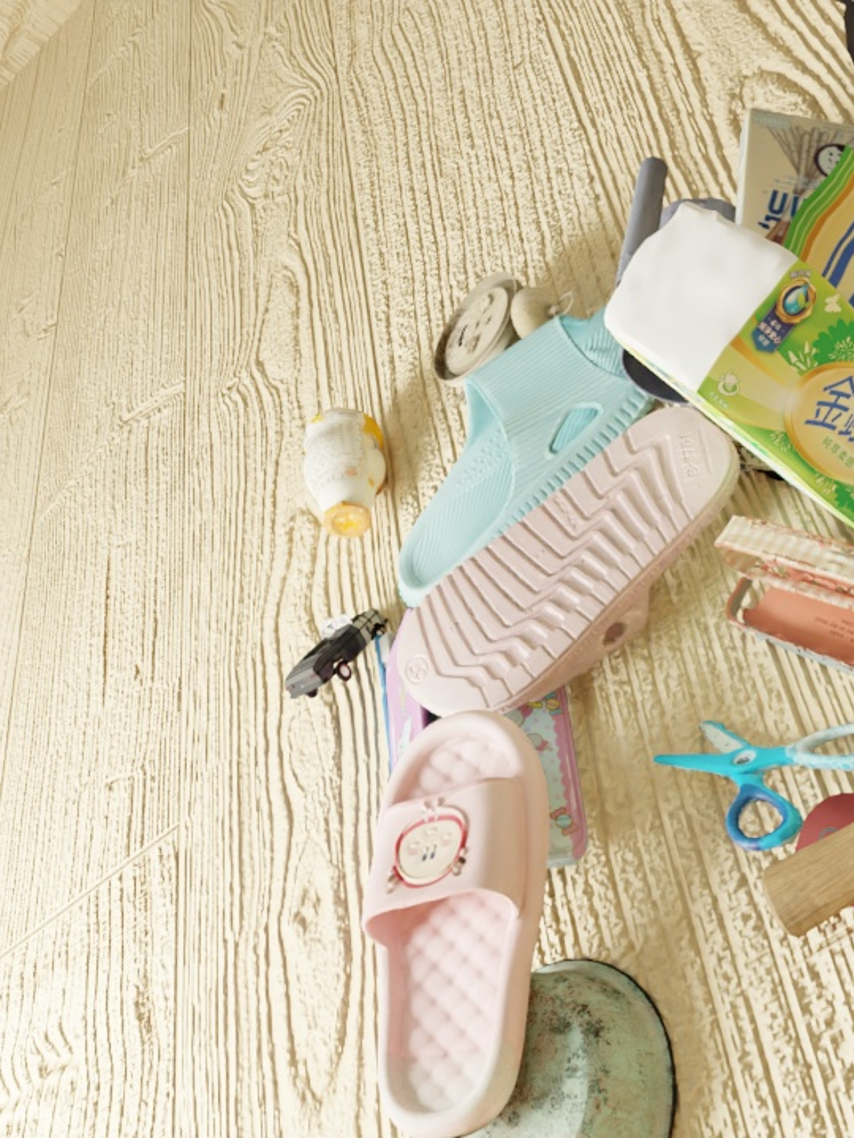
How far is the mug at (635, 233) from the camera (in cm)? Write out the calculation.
Edge pixels: (698, 198), (646, 394)
Actual span ≈ 12.6 cm
Span in pixels = √((698 - 646)² + (394 - 198)²) = 203 px
Focal length ≈ 1450 px
Distance from the camera = focal length × actual span / span in pixels = 1450 × 12.6 / 203 = 90.0 cm
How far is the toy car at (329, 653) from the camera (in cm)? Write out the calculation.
Edge pixels: (372, 609), (300, 697)
Actual span ≈ 7.9 cm
Span in pixels = √((372 - 300)² + (697 - 609)²) = 114 px
Distance from the camera = focal length × actual span / span in pixels = 1450 × 7.9 / 114 = 100.5 cm
